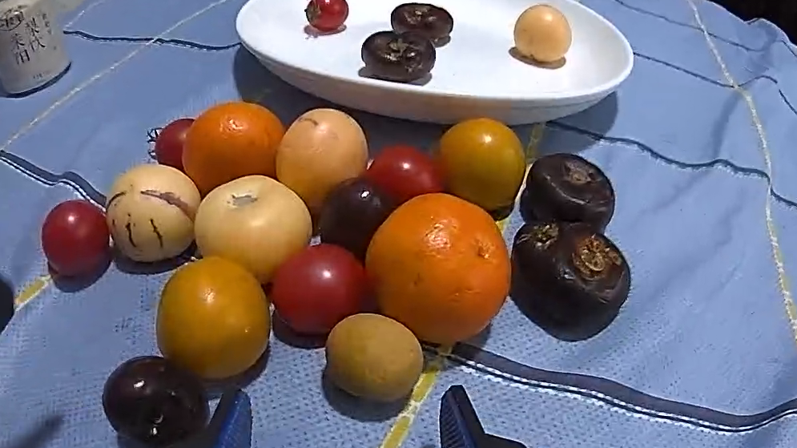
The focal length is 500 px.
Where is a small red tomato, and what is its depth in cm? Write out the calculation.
Position in the image: (320, 286)
Endpoints: (279, 314), (359, 262)
Apparent size = √((359 - 279)² + (314 - 262)²) = 95 px
Real size ≈ 3.1 cm
Depth = focal length × real size / apparent size = 500 × 3.1 / 95 = 16.3 cm
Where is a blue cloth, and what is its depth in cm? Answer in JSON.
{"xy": [689, 377], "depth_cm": 14.7}
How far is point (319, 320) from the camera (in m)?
0.16
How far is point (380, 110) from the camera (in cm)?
22.4
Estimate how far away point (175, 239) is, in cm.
18.2
